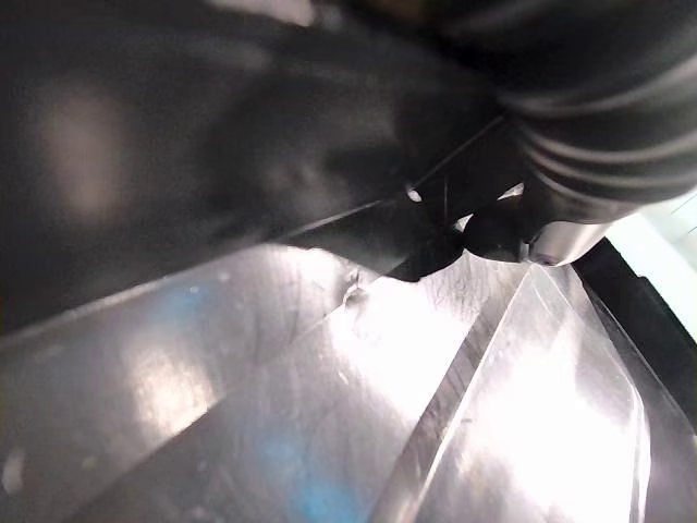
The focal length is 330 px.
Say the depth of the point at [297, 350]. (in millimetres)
About 68 mm
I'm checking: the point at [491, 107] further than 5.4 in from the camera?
Nope
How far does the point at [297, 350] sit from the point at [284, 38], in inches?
About 2.1 in
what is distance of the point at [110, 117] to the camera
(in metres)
About 0.035 m
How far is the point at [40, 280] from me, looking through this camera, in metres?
About 0.044 m
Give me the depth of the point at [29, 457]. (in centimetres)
About 4.1 cm
